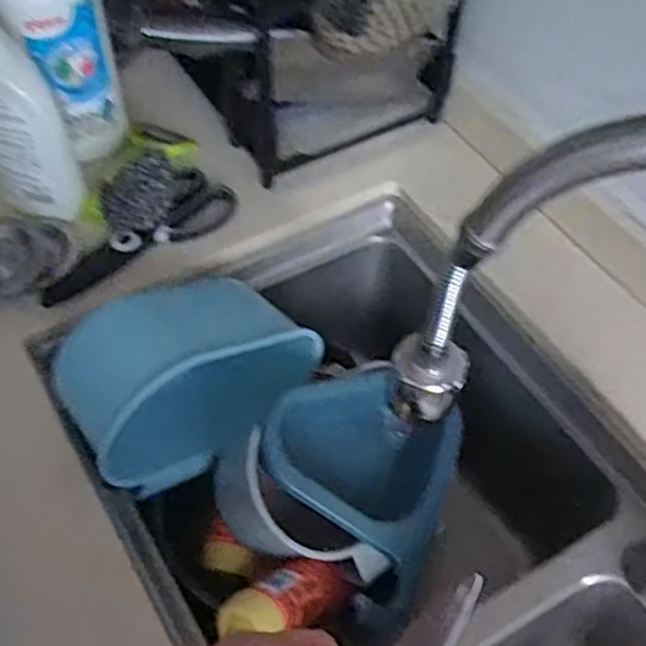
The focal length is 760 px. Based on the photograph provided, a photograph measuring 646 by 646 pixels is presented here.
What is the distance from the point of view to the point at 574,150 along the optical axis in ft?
1.101

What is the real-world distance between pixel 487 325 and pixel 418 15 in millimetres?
268

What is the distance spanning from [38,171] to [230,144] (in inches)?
8.00

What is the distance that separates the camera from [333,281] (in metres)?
0.756

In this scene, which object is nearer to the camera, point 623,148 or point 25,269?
point 623,148

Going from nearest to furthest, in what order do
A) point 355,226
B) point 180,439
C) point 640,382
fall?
point 180,439, point 640,382, point 355,226

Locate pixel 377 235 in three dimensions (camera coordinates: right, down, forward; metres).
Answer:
(0.053, -0.083, 0.764)

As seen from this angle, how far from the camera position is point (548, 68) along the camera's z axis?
2.521 ft

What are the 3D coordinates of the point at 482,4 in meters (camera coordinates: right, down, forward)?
(0.147, -0.290, 0.750)

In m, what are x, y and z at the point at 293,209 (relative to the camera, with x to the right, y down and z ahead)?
(-0.029, -0.106, 0.748)

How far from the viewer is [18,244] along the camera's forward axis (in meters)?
0.659

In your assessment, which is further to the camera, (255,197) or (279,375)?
(255,197)

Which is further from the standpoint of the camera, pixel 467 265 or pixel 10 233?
pixel 10 233

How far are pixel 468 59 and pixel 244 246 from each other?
28.3 centimetres

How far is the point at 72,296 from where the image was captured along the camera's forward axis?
0.660 metres

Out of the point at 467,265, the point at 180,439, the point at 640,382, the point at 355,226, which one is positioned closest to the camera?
the point at 467,265

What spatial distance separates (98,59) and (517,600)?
0.587 metres

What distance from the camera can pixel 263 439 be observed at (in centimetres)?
59.9

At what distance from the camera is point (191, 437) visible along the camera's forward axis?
629mm

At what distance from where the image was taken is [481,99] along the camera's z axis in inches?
31.05

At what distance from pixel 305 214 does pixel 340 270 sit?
63mm

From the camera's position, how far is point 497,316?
0.673m

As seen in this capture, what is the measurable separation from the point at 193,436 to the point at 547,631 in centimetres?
35.2
